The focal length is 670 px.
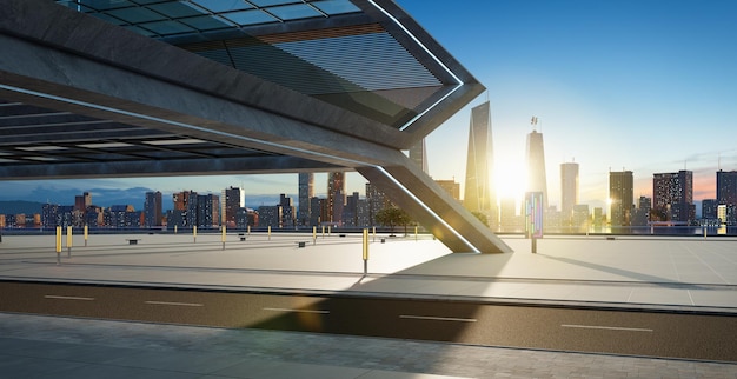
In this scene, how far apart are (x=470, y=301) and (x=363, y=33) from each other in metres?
13.2

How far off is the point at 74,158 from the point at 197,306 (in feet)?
76.3

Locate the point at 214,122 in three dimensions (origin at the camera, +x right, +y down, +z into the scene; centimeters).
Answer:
(-395, -171, 1730)

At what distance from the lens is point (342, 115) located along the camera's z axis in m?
23.0

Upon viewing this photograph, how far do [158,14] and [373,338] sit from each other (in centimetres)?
1546

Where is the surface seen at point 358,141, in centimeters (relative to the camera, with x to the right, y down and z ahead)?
(-38, -182, 2562)

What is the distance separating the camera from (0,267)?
28000 millimetres

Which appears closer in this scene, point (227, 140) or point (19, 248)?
point (227, 140)

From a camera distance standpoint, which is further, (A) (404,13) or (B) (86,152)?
(B) (86,152)

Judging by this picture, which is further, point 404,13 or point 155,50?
point 404,13

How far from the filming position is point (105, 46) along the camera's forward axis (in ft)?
43.5

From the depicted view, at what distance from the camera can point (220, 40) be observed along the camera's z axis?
24.4 meters

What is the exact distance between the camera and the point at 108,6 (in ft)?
63.9

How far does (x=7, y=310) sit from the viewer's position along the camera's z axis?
15398mm

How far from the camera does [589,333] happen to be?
12.0 m

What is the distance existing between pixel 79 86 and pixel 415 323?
313 inches

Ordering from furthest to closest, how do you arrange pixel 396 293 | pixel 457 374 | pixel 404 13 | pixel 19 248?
pixel 19 248
pixel 404 13
pixel 396 293
pixel 457 374

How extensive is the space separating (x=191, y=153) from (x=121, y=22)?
11164 mm

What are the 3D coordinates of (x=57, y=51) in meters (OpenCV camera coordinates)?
(-5.83, -2.59, 12.59)

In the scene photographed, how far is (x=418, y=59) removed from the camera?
1089 inches

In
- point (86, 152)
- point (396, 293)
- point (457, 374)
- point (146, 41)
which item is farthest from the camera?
point (86, 152)

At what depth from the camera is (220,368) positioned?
8516 millimetres

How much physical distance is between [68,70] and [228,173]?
21.6m
